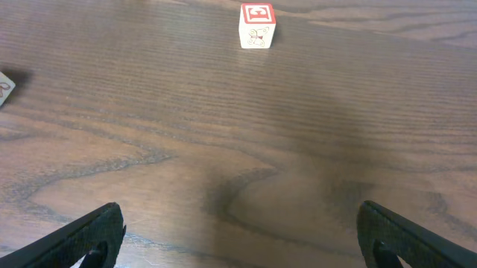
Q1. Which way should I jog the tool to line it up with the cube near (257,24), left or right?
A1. Easy: right.

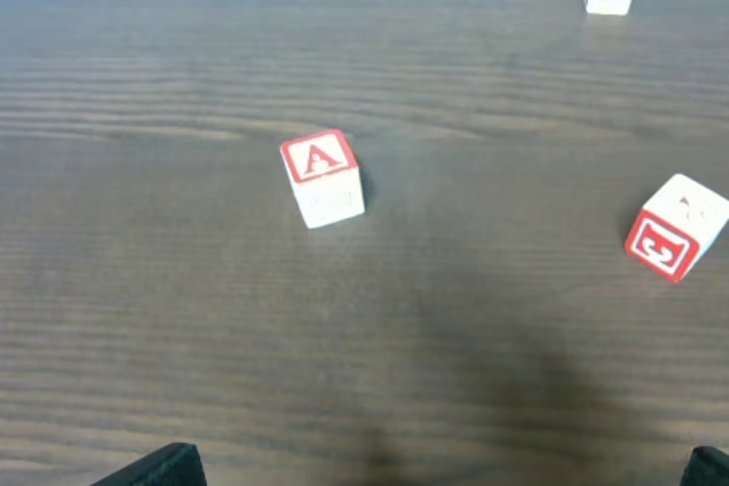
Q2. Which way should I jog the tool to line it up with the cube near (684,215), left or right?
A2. Easy: right.

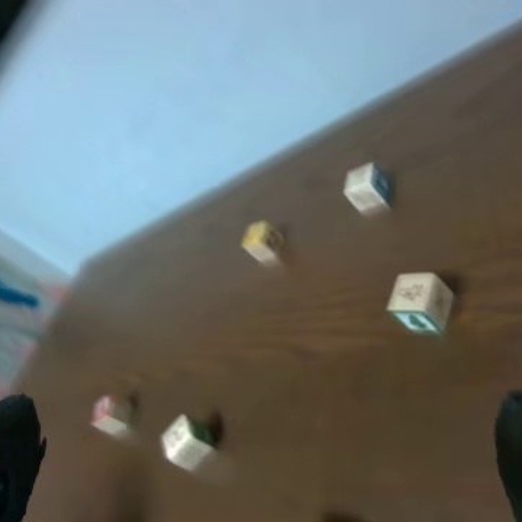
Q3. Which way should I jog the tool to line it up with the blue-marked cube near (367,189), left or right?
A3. Easy: right.

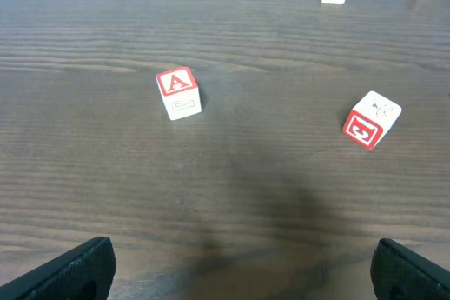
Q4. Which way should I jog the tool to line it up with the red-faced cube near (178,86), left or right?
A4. Easy: left.

